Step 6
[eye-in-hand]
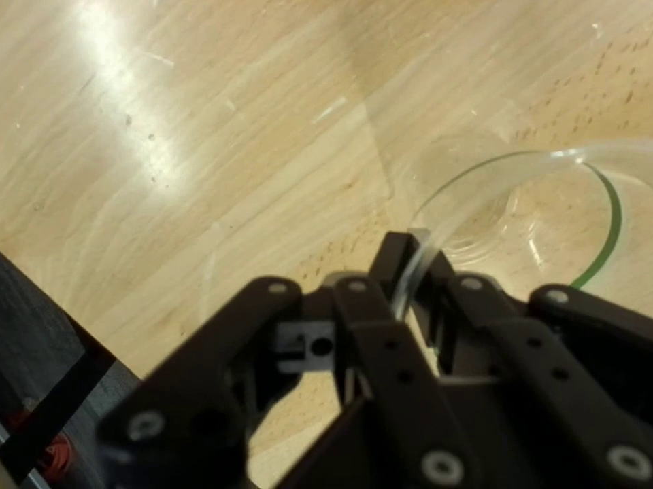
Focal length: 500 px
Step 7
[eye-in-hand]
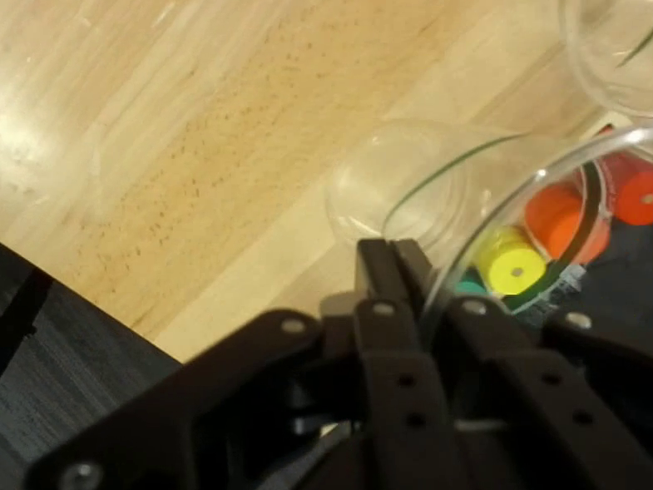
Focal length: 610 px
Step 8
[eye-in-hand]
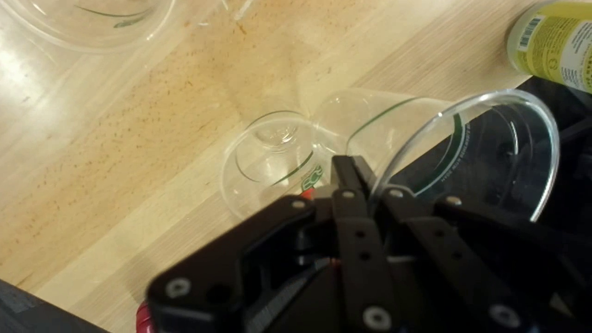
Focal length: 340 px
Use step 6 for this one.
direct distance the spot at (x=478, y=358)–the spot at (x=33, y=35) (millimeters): 240
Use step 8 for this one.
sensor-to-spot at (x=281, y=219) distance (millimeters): 110
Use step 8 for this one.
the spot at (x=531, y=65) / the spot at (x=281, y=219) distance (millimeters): 334
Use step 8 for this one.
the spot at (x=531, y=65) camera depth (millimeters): 325
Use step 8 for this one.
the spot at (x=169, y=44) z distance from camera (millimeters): 297
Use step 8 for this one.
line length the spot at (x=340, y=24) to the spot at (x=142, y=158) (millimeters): 231
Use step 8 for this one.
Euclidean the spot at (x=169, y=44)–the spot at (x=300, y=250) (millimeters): 249
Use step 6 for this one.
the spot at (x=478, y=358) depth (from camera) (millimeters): 112
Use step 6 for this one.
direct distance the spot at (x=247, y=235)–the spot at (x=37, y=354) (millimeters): 1469
